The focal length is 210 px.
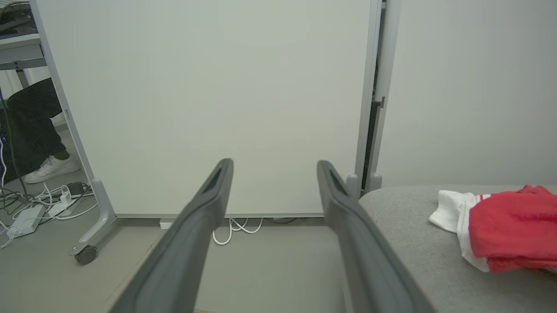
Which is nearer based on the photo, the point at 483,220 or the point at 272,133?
the point at 483,220

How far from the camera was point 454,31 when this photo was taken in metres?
0.546

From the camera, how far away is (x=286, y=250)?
0.755 meters

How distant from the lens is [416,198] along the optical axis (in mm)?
406

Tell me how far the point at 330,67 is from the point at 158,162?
25.79 inches

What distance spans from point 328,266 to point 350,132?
0.439m

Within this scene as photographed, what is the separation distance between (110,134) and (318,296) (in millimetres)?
849

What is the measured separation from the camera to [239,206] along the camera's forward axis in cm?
81.3

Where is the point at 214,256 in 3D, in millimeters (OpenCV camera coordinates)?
(-217, 355, 741)

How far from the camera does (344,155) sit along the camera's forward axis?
2.339ft

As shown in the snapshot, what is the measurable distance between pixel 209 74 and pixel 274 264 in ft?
2.082

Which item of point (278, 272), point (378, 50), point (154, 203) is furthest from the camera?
point (154, 203)

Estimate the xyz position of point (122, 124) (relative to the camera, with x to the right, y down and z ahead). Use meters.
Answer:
(-0.519, -0.102, 0.706)

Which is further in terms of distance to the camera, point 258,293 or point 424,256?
point 258,293

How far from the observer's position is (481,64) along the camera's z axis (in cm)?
57.1

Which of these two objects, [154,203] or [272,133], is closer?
[272,133]

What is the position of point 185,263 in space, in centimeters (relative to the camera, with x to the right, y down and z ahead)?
(-2.7, 3.2, 6.1)

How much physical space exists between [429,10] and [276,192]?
69.7 cm

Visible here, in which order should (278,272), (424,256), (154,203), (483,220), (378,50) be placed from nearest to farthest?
(483,220) → (424,256) → (378,50) → (278,272) → (154,203)

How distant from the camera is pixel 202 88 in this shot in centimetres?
64.8

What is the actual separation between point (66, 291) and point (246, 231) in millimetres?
599

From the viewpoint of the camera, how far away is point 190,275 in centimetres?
6.4

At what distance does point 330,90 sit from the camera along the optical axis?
0.633 metres
